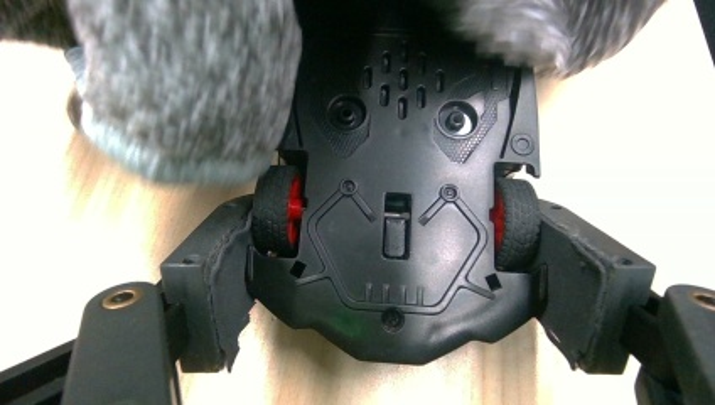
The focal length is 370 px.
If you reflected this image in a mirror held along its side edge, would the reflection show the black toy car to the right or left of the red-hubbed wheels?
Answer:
left
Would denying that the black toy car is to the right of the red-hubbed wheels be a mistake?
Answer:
yes
